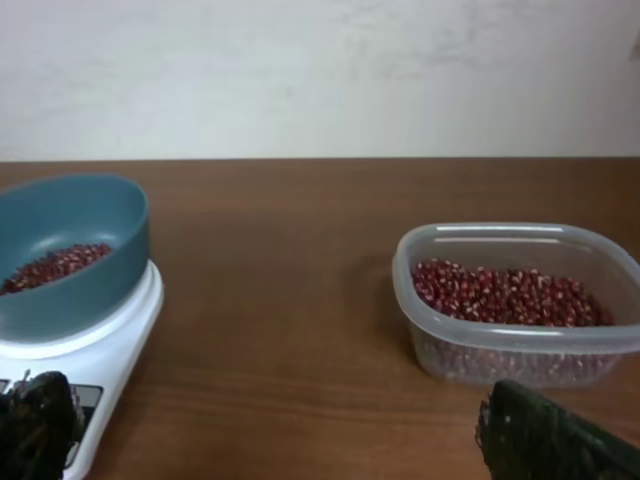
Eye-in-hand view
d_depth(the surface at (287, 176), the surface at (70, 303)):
322 mm
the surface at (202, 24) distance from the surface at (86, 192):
289 mm
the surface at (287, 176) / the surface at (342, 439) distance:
383 mm
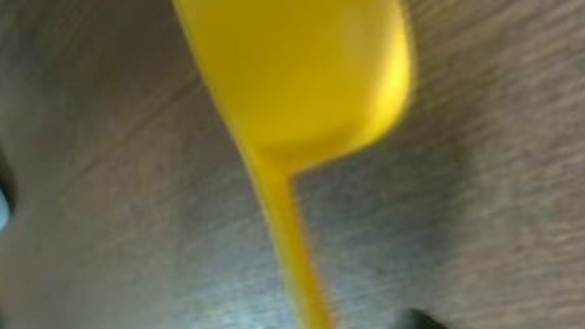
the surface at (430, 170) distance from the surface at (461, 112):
17 mm
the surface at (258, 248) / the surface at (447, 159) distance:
69 mm
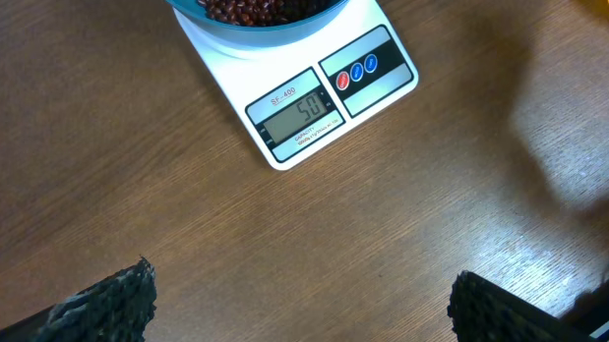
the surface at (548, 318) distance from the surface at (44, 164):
351 mm
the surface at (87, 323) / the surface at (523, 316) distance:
94 mm
